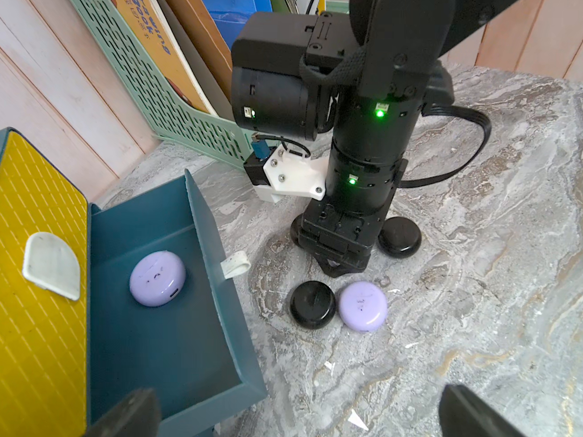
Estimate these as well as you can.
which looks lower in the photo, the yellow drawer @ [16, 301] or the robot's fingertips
the robot's fingertips
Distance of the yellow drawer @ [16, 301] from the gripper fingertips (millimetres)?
~151mm
